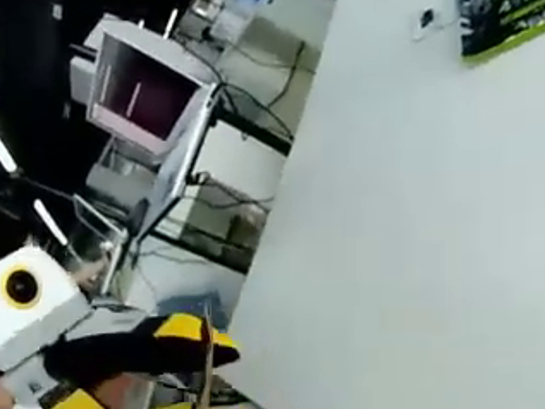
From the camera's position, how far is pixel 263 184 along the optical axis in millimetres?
1908

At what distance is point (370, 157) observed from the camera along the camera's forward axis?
13.19 inches

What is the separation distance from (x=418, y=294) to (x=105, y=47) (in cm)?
67.4

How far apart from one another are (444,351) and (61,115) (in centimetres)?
88.0

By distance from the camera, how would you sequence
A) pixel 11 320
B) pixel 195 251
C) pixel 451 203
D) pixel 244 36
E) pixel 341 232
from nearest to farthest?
pixel 11 320
pixel 451 203
pixel 341 232
pixel 195 251
pixel 244 36

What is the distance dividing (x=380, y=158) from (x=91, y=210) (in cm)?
116.8

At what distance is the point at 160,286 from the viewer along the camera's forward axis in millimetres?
1608

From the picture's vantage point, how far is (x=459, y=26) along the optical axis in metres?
0.273

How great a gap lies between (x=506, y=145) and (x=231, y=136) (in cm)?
175.8

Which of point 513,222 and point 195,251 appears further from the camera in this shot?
point 195,251

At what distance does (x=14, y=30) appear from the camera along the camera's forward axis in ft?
1.552

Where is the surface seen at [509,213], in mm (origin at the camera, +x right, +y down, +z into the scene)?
(135, 1, 174)

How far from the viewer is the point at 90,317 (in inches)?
8.12

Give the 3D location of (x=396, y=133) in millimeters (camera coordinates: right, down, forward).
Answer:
(113, -65, 312)

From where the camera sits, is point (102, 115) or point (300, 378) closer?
point (300, 378)

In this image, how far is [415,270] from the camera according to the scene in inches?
8.79

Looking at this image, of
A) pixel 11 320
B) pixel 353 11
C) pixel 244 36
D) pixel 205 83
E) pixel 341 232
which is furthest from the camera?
pixel 244 36

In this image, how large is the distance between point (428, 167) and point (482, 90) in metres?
0.075

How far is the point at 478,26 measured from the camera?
0.245 metres

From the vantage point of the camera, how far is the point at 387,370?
199mm

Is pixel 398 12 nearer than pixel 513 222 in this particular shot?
No

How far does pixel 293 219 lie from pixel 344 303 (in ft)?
0.549

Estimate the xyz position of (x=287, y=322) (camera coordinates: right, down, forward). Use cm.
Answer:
(1.7, 10.9, 32.8)
